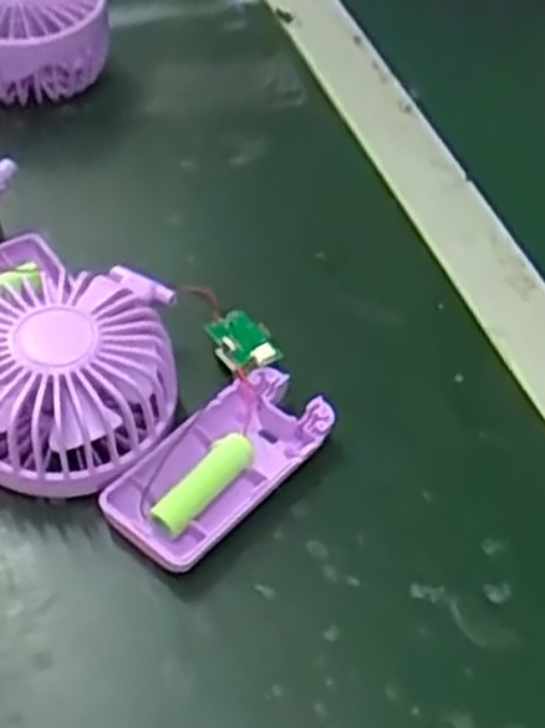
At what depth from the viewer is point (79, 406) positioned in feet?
1.179

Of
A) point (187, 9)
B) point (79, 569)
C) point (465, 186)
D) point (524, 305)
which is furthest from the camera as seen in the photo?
point (187, 9)

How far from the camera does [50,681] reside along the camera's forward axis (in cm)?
32.2

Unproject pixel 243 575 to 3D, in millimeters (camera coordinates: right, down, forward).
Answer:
(-11, 78, 355)

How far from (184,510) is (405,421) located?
104mm

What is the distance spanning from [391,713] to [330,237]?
23.9cm

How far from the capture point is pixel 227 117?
546 millimetres

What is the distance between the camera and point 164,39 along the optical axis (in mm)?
590

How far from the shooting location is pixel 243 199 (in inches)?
19.67

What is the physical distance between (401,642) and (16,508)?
154mm

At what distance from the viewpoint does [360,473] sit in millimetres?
392

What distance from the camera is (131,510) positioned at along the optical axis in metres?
0.355

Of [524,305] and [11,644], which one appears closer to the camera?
[11,644]

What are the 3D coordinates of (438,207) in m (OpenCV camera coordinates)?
(0.081, -0.074, 0.494)

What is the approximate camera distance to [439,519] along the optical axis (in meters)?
0.379

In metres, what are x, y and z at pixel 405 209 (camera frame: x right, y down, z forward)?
(0.064, -0.073, 0.491)

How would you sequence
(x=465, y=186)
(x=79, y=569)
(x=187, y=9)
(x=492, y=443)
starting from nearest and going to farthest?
(x=79, y=569) → (x=492, y=443) → (x=465, y=186) → (x=187, y=9)

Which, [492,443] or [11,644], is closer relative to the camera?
[11,644]

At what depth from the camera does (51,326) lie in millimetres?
372

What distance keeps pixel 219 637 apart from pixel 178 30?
38.6 cm

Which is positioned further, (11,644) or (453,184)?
(453,184)

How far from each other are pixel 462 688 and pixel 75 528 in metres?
0.156

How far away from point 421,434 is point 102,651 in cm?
15.8
